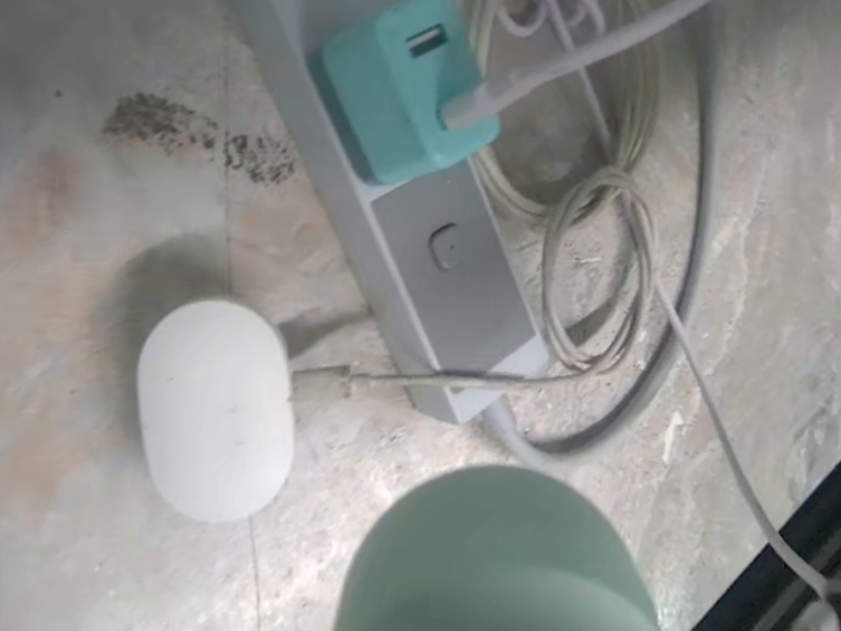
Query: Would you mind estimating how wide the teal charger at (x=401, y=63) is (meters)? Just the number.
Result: 0.041
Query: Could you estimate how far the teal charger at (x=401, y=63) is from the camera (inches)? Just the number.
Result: 7.4
